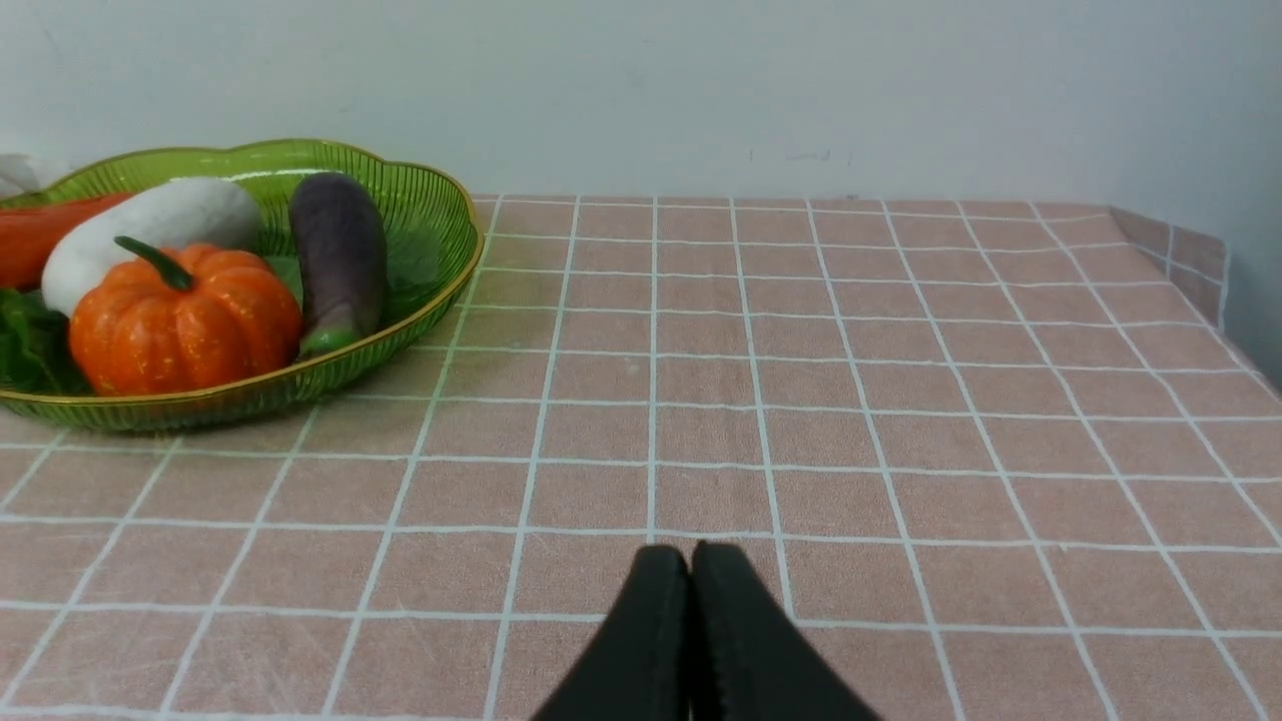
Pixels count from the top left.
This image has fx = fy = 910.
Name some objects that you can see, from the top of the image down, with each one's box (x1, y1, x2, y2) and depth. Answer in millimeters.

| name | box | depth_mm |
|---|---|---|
| green basket | [0, 139, 485, 432] | 486 |
| purple eggplant | [289, 172, 388, 359] | 426 |
| white vegetable | [41, 176, 261, 317] | 427 |
| orange carrot | [0, 193, 134, 291] | 409 |
| orange pumpkin | [69, 237, 302, 397] | 346 |
| green leafy vegetable | [0, 288, 91, 396] | 366 |

